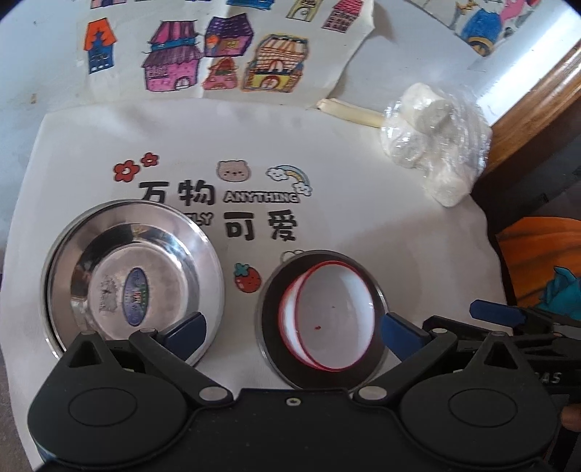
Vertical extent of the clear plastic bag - 15.2 cm.
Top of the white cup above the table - 7.3 cm.
